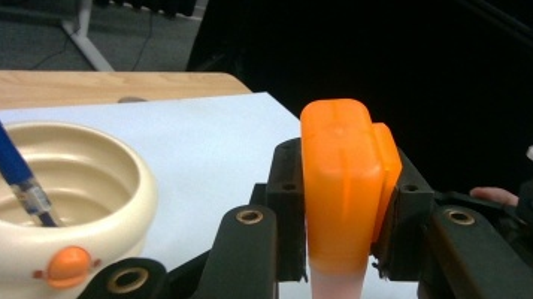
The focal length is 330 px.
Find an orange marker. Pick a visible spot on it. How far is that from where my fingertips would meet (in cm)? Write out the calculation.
Where the fingertips would meet: at (332, 177), depth ≈ 11.4 cm
Orange marker: at (347, 193), depth ≈ 7.6 cm
Forward = object depth - fingertip depth = 7.6 - 11.4 = -3.8 cm
Right of the fingertips ≈ 0.0 cm
Down from the fingertips ≈ 0.1 cm
Distance = √(forward² + right² + down²) = √((-3.8)² + 0.0² + 0.1²) = 3.8 cm
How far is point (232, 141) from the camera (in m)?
0.448
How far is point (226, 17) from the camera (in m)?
1.405
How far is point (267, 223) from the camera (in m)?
0.069
